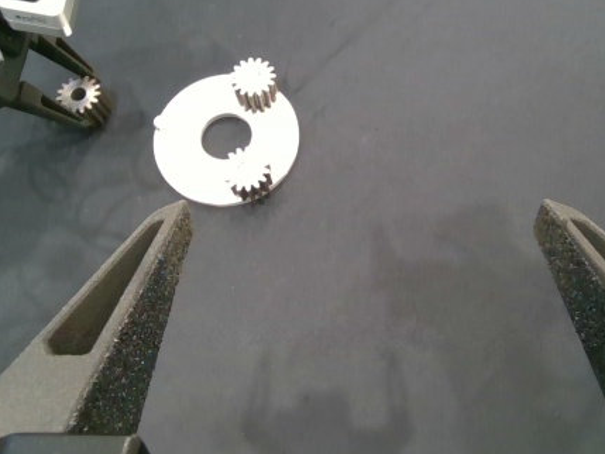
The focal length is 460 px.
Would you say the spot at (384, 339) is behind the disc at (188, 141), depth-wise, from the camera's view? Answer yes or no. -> No.
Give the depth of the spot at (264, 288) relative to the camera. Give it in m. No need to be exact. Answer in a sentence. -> The spot at (264, 288) has a depth from the camera of 0.40 metres.
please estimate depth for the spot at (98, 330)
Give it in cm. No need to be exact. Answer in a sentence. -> From where the picture was taken, the spot at (98, 330) is about 9 centimetres away.
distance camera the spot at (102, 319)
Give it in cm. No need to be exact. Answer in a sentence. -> The spot at (102, 319) is at a depth of 9 centimetres.
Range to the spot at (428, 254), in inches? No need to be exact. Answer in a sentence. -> From where the picture was taken, the spot at (428, 254) is about 16 inches away.
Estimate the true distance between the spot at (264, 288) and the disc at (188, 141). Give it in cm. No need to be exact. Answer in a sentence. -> The Euclidean distance from the spot at (264, 288) to the disc at (188, 141) measures 16 centimetres.
